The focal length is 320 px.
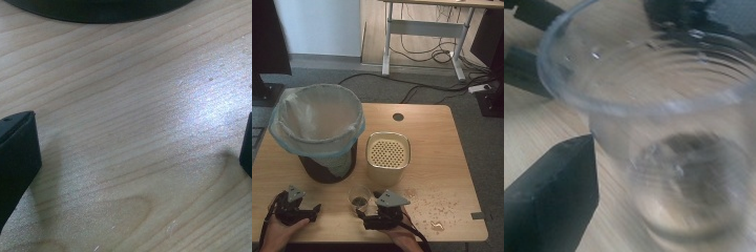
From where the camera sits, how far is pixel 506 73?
208 mm

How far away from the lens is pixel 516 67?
20.7cm

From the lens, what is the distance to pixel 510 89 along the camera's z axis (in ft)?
0.842

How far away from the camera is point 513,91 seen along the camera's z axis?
0.836ft

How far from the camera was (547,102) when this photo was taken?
23.6 cm

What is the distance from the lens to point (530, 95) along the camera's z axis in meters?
0.246
